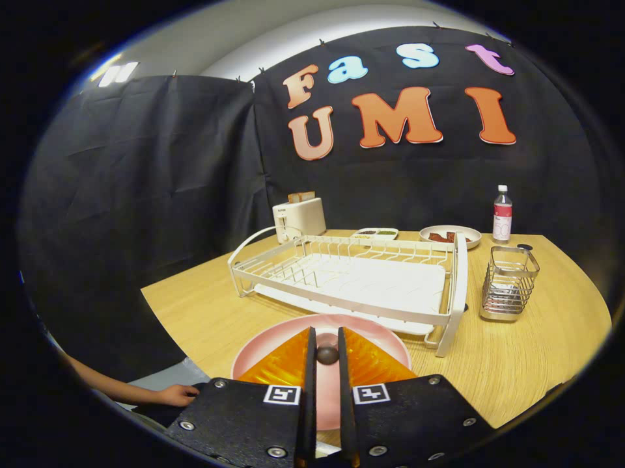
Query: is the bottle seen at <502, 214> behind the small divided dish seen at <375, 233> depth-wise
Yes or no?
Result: no
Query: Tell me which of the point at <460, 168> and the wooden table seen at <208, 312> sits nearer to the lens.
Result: the wooden table seen at <208, 312>
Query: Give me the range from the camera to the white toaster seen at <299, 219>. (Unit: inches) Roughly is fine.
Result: 27 in
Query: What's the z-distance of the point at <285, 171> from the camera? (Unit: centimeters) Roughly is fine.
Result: 108 cm
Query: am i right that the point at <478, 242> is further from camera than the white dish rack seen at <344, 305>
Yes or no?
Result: yes
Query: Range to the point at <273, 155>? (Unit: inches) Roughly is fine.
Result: 43 in
